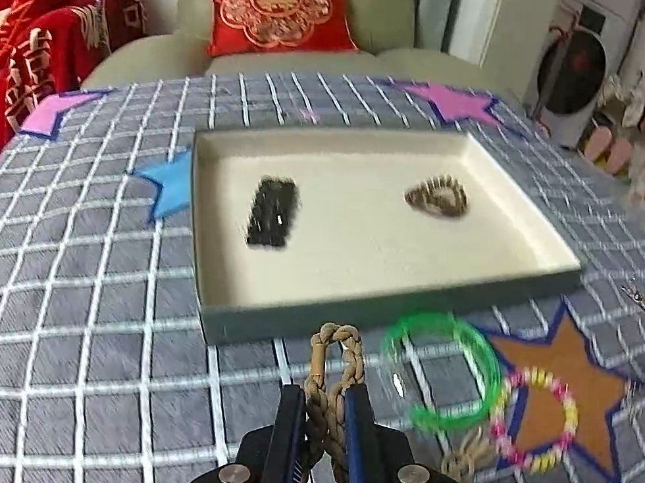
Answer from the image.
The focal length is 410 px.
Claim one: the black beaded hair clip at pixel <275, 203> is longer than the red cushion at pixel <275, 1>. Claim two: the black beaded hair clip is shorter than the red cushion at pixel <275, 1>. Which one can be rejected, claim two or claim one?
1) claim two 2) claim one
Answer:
2
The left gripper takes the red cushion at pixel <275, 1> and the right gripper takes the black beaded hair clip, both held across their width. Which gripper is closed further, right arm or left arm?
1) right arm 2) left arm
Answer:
1
